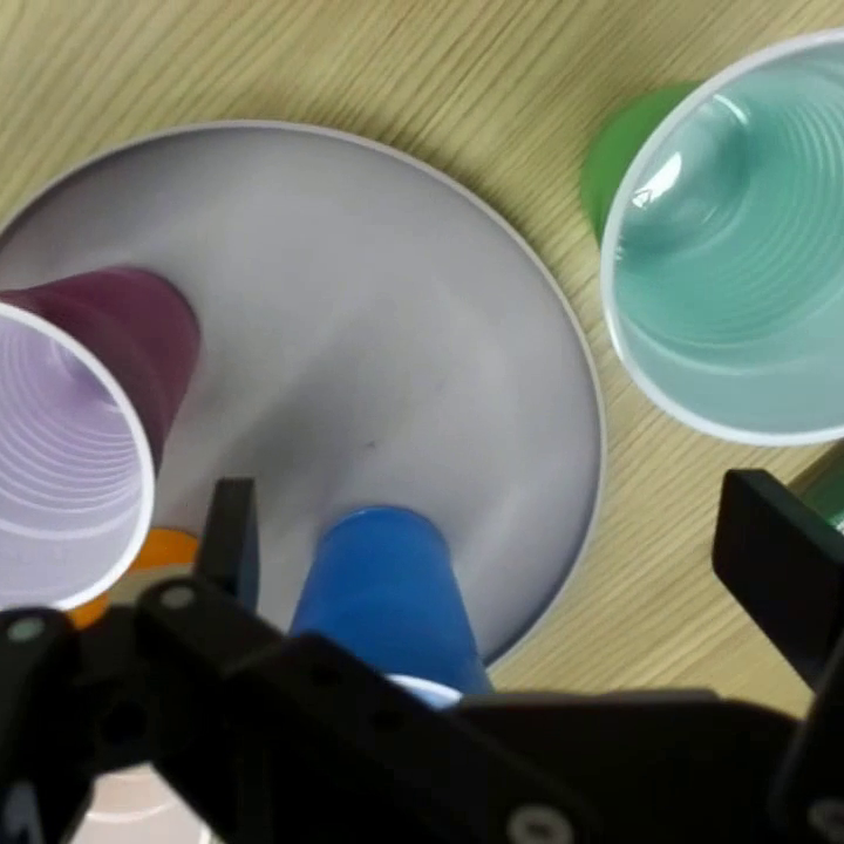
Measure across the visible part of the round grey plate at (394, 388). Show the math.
Real size: about 25.1 cm
Opposite edges: (143, 140), (534, 623)
Size in the image = sqrt((534 - 143)^2 + (623 - 140)^2) = 621 px
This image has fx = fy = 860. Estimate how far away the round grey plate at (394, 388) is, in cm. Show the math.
Depth = focal length * real size / size in the image = 860 * 25.1 / 621 = 34.8 cm
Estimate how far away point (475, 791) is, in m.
0.073
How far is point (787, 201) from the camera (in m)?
0.269
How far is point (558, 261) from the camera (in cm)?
31.9
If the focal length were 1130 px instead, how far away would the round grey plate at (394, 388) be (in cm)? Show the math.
Depth = focal length * real size / size in the image = 1130 * 25.1 / 621 = 45.7 cm
